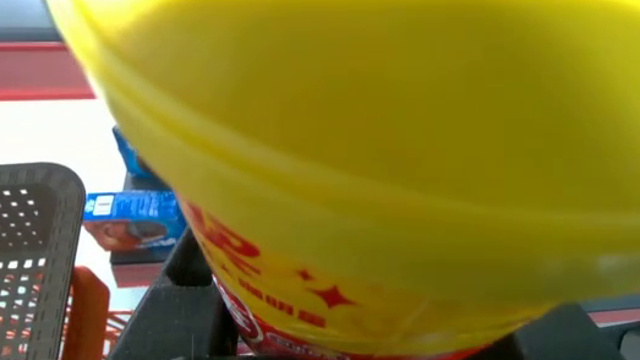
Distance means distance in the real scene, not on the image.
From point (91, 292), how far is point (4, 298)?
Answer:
About 0.055 meters.
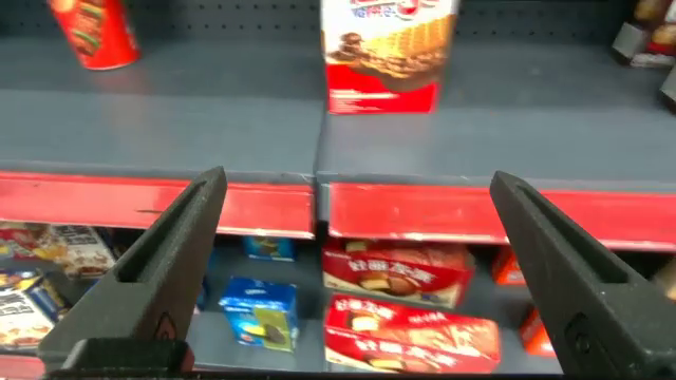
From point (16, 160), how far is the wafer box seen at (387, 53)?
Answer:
About 0.318 meters.
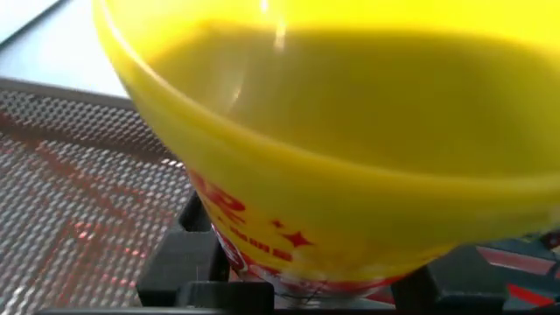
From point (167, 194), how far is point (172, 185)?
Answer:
About 0.014 meters.
